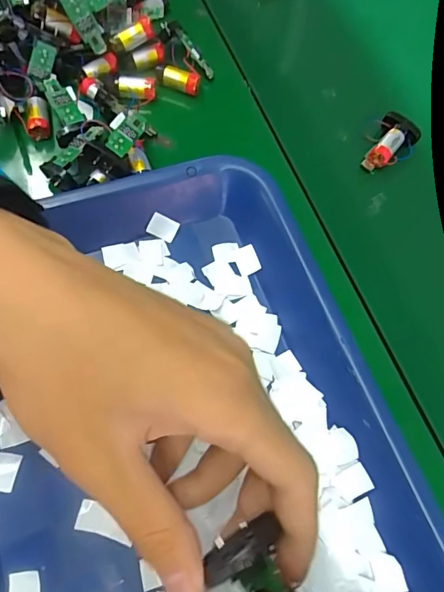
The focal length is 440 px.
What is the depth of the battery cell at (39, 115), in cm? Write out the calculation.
Edge pixels: (34, 96), (40, 140)
True size: about 3.4 cm
Size in pixels = sqrt((40 - 34)^2 + (140 - 96)^2) = 44 px
Depth = focal length * true size / size in pixels = 440 * 3.4 / 44 = 34.0 cm
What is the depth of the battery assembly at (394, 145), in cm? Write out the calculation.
Edge pixels: (407, 117), (367, 172)
True size: about 5.5 cm
Size in pixels = sqrt((407 - 367)^2 + (172 - 117)^2) = 68 px
Depth = focal length * true size / size in pixels = 440 * 5.5 / 68 = 35.6 cm
